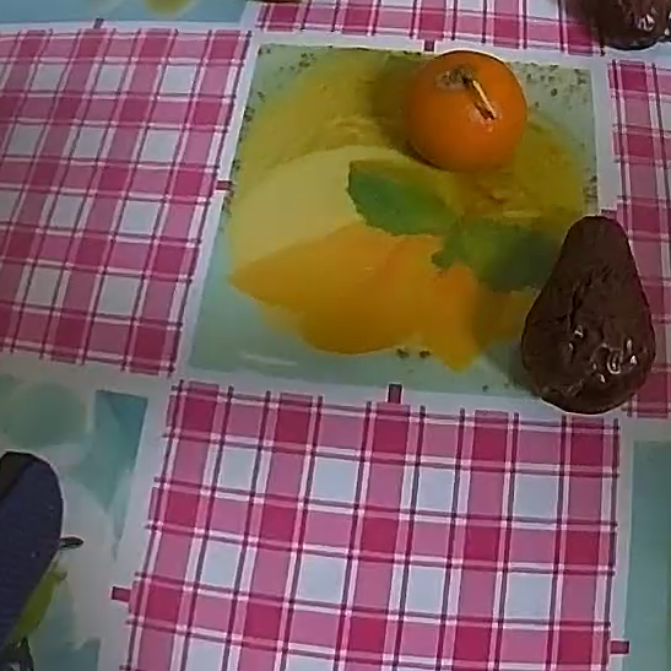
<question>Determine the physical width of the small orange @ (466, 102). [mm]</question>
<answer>34</answer>
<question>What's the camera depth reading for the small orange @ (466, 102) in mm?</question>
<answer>197</answer>
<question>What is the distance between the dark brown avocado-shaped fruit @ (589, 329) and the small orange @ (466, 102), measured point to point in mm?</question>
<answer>69</answer>
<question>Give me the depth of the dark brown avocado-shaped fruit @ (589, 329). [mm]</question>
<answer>169</answer>
